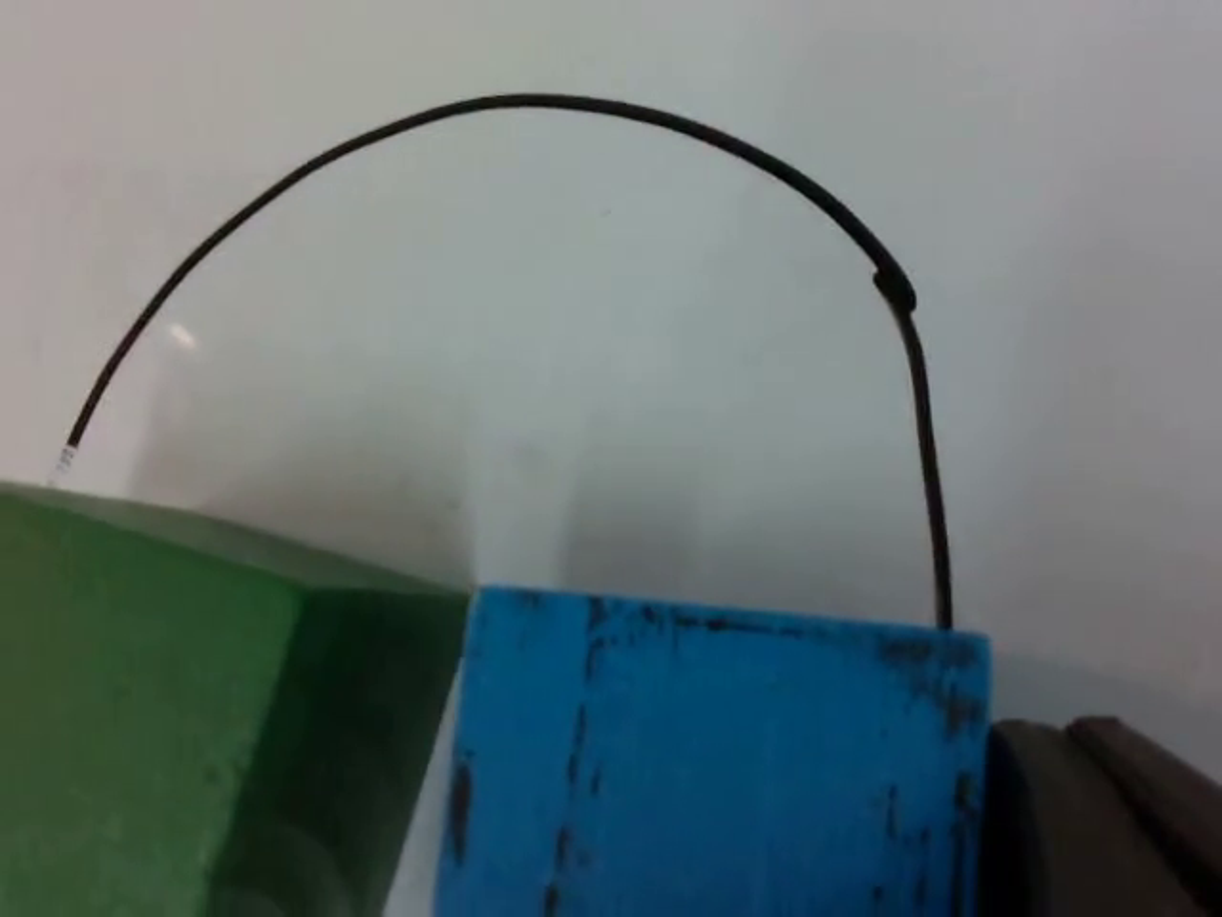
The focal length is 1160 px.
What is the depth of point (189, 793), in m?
0.119
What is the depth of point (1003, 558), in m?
0.152
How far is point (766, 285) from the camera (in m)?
0.166
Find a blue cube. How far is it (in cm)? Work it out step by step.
Position in the image: (705, 763)
Opposite edges: (455, 750), (983, 786)
Apparent span = √((983 − 455)² + (786 − 750)²) = 529 px
Actual span ≈ 4.7 cm
Distance from the camera = focal length × actual span ÷ apparent span = 1160 × 4.7 ÷ 529 = 10.3 cm
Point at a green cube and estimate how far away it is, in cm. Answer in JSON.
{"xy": [172, 705], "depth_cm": 12.1}
